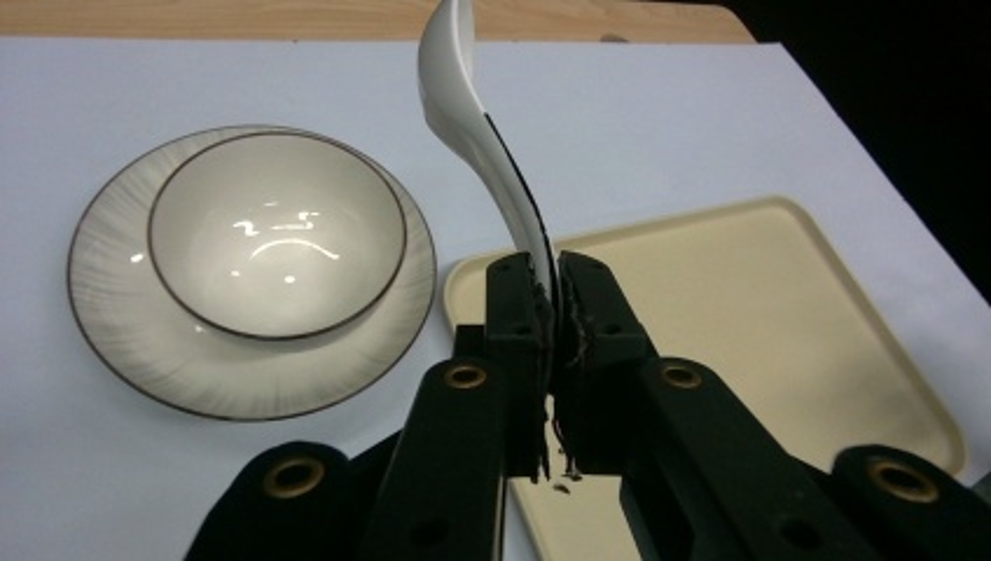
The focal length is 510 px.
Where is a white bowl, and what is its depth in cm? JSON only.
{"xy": [276, 227], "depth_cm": 28.6}
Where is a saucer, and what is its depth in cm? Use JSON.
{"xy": [220, 375], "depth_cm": 25.3}
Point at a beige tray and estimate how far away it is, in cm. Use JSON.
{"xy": [744, 295], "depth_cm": 41.4}
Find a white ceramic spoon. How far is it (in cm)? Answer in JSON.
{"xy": [459, 122], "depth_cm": 11.2}
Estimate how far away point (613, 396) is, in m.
0.081
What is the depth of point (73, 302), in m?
0.233
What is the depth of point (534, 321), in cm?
8.6
